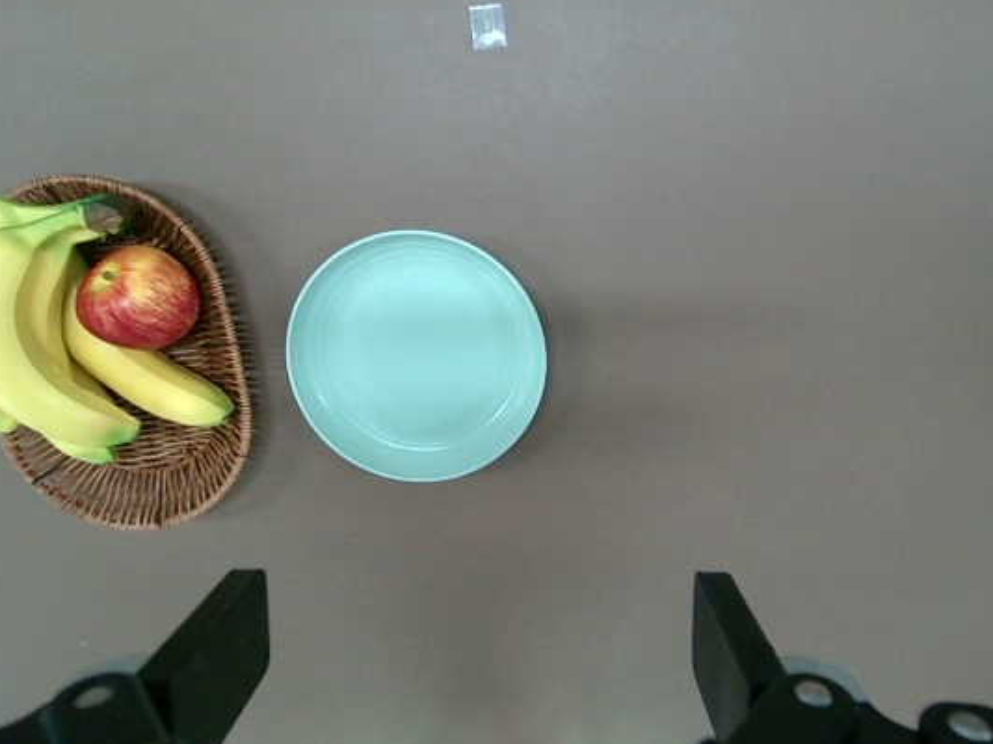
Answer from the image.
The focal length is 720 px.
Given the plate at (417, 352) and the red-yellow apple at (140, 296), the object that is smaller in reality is the red-yellow apple.
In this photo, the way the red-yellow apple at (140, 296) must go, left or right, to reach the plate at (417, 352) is right.
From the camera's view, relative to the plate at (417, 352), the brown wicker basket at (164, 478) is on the left.
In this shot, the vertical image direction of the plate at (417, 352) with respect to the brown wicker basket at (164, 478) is up.
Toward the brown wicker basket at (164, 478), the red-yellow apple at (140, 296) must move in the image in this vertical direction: down.
